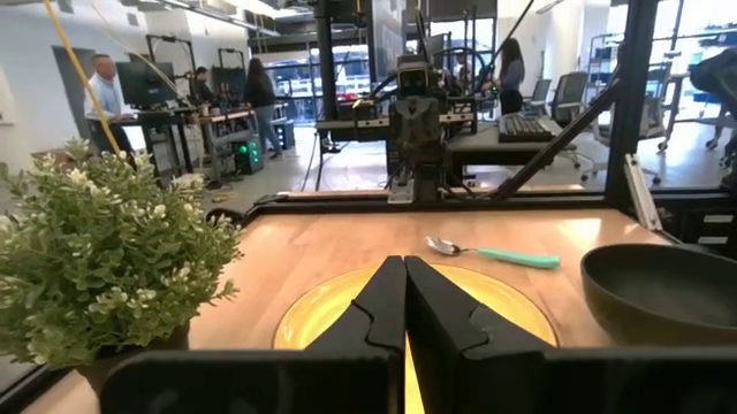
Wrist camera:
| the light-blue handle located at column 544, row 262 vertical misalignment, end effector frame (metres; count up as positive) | -0.176 |
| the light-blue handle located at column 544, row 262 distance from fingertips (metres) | 0.440 |
